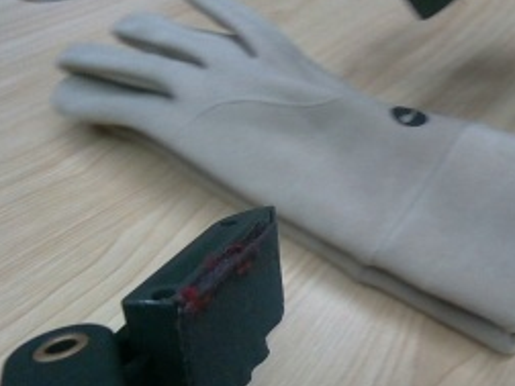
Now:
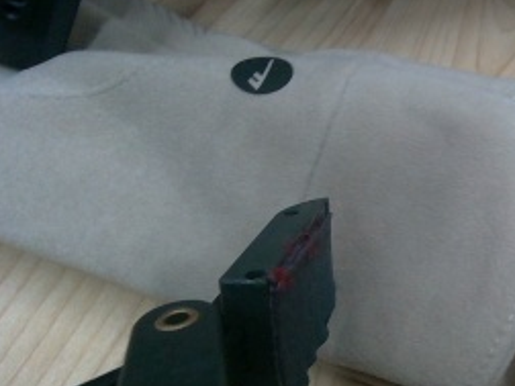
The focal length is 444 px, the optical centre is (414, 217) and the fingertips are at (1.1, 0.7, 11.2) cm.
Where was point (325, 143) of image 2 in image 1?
[443, 160]
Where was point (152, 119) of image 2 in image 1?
[336, 130]
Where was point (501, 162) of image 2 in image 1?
out of view
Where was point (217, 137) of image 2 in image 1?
[375, 147]
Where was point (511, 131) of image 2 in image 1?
out of view
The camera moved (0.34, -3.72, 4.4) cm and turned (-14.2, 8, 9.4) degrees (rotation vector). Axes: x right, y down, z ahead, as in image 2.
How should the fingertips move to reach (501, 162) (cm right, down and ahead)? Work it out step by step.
In image 1: out of view, so can't triangulate
Depth: about 11.5 cm
Right of the camera = (x - centre x) * depth / focal length = (501 - 414) * 11.5 / 444 = 2.3 cm
Down from the camera = (y - centre y) * depth / focal length = (162 - 217) * 11.5 / 444 = -1.4 cm
Offset = (right, down, depth) - fingertips = (2.3, -1.4, 11.5) - (1.1, 0.7, 11.2) = (1.2, -2.1, 0.3) cm
Would closing now pinch that exact spot? no
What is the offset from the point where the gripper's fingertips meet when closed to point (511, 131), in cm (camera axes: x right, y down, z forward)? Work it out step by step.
In image 1: out of view, so can't triangulate
Depth: about 12.1 cm
Right of the camera = (x - centre x) * depth / focal length = (511 - 414) * 12.1 / 444 = 2.6 cm
Down from the camera = (y - centre y) * depth / focal length = (131 - 217) * 12.1 / 444 = -2.3 cm
Offset = (right, down, depth) - fingertips = (2.6, -2.3, 12.1) - (1.1, 0.7, 11.2) = (1.5, -3.0, 0.9) cm
Would closing now pinch that exact spot? no
